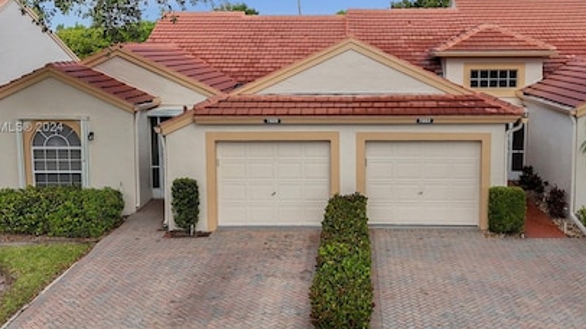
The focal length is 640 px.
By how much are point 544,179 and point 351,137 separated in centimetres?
646

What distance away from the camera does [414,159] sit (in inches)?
611

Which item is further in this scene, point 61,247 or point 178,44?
point 178,44

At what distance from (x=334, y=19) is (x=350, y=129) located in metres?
11.6

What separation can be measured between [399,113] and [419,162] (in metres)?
1.35

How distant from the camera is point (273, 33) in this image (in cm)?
2492

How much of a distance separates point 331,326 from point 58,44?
26.6 meters

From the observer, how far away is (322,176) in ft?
51.8

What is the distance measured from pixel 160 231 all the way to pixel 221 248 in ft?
7.11

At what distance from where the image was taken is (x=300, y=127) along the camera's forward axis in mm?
15550

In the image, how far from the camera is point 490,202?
14.9m

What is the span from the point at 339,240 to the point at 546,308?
377cm

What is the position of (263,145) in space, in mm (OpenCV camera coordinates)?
(-716, -485, 15776)

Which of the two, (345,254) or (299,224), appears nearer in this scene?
(345,254)

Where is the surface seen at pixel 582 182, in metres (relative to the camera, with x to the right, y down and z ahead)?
(7.14, 0.45, 15.34)

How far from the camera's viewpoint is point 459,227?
15.6 metres

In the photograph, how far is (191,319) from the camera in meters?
10.8

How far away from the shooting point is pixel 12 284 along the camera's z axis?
41.8ft

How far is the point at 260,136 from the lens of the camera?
51.2ft

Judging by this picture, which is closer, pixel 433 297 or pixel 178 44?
pixel 433 297

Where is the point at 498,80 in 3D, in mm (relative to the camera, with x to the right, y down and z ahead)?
(6885, -2820, 20823)

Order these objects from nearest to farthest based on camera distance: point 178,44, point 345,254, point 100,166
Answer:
point 345,254 → point 100,166 → point 178,44

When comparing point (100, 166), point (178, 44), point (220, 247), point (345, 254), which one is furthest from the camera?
point (178, 44)
